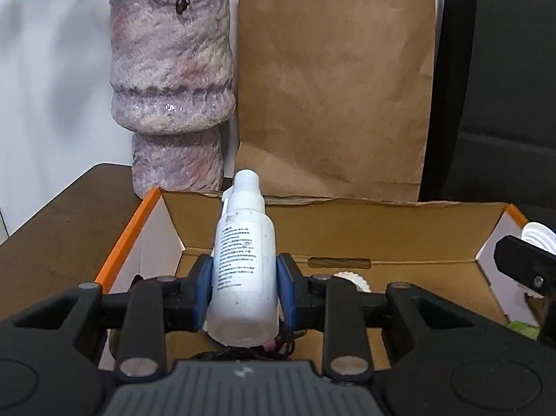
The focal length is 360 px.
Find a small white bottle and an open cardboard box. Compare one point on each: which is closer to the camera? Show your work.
Small white bottle: at (244, 271), depth ≈ 13.3 cm
Open cardboard box: at (344, 232), depth ≈ 30.2 cm
Compare the depths: 13.3 < 30.2
Closer: small white bottle
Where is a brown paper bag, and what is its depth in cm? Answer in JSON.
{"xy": [337, 78], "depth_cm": 33.6}
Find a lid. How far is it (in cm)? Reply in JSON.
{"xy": [543, 240], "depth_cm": 12.8}
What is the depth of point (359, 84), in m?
0.331
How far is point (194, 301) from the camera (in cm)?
10.1
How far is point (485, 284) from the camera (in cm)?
27.7
